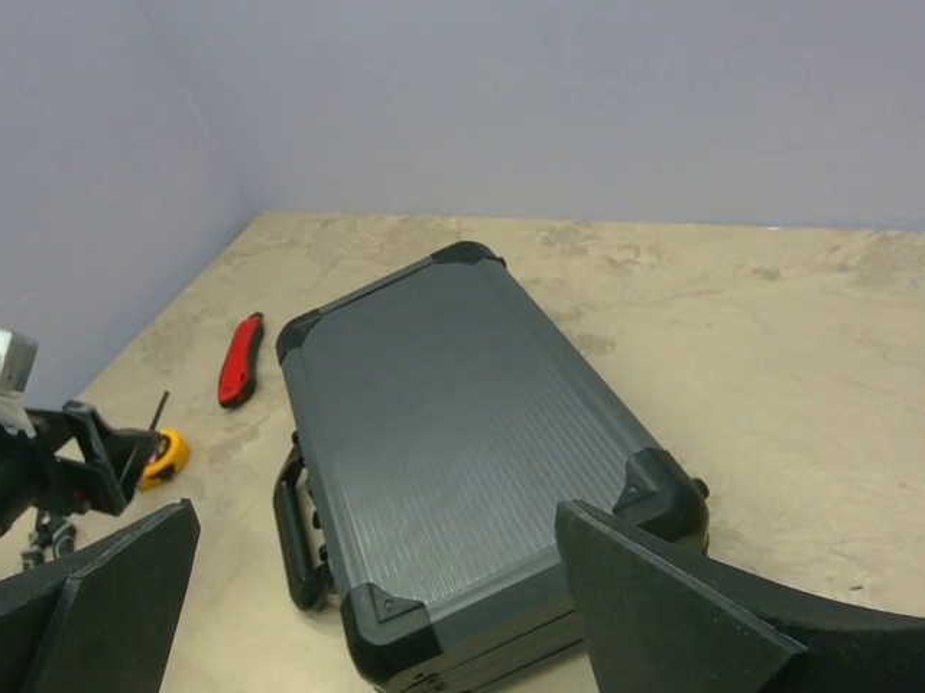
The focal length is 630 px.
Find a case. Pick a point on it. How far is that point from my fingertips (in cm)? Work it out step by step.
Where the fingertips would meet: at (375, 509), depth ≈ 14.6 cm
Case: at (466, 426), depth ≈ 41.5 cm
Forward = object depth - fingertip depth = 41.5 - 14.6 = 26.9 cm
Right of the fingertips ≈ 5.5 cm
Down from the fingertips ≈ 1.2 cm
Distance = sqrt(forward^2 + right^2 + down^2) = sqrt(26.9^2 + 5.5^2 + 1.2^2) = 27.5 cm
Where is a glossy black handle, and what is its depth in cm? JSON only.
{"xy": [304, 573], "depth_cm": 46.6}
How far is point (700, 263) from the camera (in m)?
0.59
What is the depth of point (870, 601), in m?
0.35
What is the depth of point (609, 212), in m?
0.68
